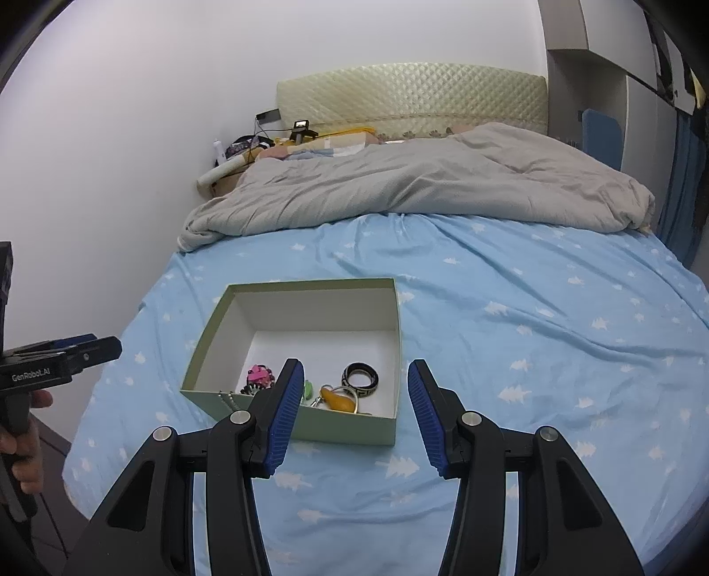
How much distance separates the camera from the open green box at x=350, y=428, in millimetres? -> 243 millimetres
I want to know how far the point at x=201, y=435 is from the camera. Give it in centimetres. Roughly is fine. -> 6 centimetres
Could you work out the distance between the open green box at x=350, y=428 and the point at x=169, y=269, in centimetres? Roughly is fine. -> 73 centimetres
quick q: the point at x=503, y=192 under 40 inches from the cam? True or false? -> true
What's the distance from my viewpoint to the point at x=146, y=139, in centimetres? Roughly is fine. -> 86 centimetres
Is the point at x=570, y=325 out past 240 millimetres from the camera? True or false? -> true
